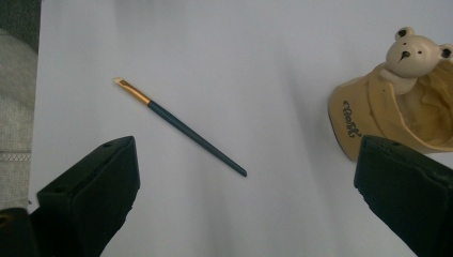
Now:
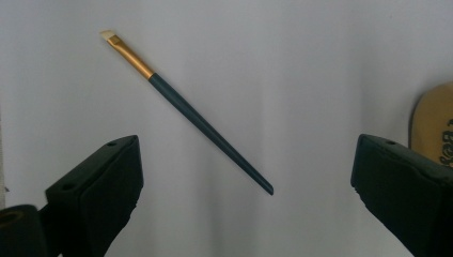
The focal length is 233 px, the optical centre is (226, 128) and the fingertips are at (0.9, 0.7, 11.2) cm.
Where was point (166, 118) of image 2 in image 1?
[160, 130]
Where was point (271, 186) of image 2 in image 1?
[245, 170]
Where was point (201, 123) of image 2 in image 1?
[188, 130]
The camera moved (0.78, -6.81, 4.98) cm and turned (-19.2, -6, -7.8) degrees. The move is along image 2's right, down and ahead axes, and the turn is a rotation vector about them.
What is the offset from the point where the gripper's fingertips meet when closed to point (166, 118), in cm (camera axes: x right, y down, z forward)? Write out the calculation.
In image 1: (160, 130)
Lens distortion: small
With the camera's turn undone = (160, 130) rotated by (19.2, 6, 7.8) degrees = (188, 42)
Shift in y = 42 - 118 = -76 px
Pixels from centre = 42 - 128 = -86 px
Depth = (focal length * move down - pixels from centre * move ahead) / shift = (233 * (-6.81) - (-86) * 4.98) / (-76) = (-1586.73 - (-428.28)) / (-76) = -1158.45 / (-76) = 15.2 cm
Right of the camera = (x - centre x) * depth / focal length = (166 - 226) * 15.2 / 233 = -3.9 cm
Down from the camera = (y - centre y) * depth / focal length = (118 - 128) * 15.2 / 233 = -0.7 cm
Offset = (right, down, depth) - fingertips = (-3.9, -0.7, 15.2) - (0.9, 0.7, 11.2) = (-4.8, -1.4, 4.0) cm
Would closing now pinch that exact spot? no
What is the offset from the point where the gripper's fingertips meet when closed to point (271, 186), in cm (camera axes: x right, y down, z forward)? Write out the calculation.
In image 1: (245, 170)
Lens distortion: small
With the camera's turn undone = (245, 170) rotated by (19.2, 6, 7.8) degrees = (269, 95)
Shift in y = 95 - 186 = -91 px
Pixels from centre = 95 - 128 = -33 px
Depth = (focal length * move down - pixels from centre * move ahead) / shift = (233 * (-6.81) - (-33) * 4.98) / (-91) = (-1586.73 - (-164.34)) / (-91) = -1422.39 / (-91) = 15.6 cm
Right of the camera = (x - centre x) * depth / focal length = (271 - 226) * 15.6 / 233 = 3.0 cm
Down from the camera = (y - centre y) * depth / focal length = (186 - 128) * 15.6 / 233 = 3.9 cm
Offset = (right, down, depth) - fingertips = (3.0, 3.9, 15.6) - (0.9, 0.7, 11.2) = (2.1, 3.2, 4.4) cm
Would closing now pinch that exact spot? no
